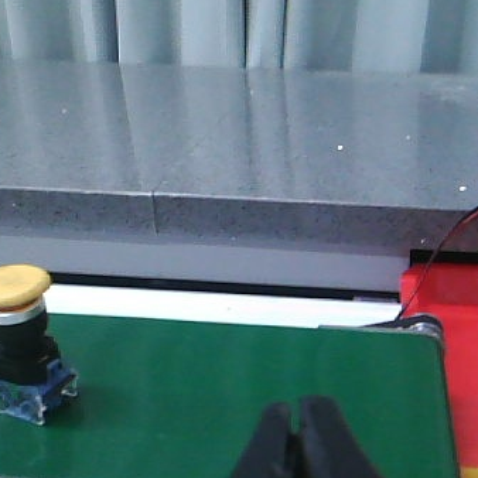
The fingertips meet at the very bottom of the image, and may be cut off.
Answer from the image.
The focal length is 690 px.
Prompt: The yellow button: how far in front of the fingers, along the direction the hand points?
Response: 218 mm

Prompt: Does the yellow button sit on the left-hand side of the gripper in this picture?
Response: yes

